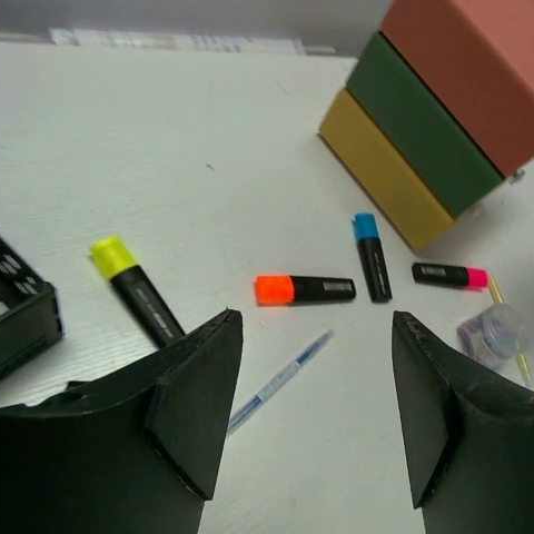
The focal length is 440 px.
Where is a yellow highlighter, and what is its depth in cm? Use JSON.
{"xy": [137, 287], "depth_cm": 35.4}
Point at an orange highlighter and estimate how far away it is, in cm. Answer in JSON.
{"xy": [305, 289], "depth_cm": 42.4}
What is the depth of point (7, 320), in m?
0.242
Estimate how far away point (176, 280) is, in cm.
38.8
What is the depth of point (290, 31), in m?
0.618
